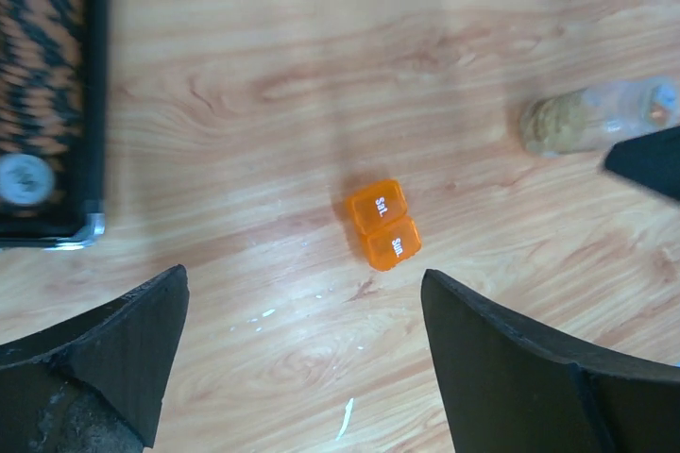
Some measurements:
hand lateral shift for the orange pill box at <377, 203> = right by 5 cm
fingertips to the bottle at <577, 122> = 27 cm
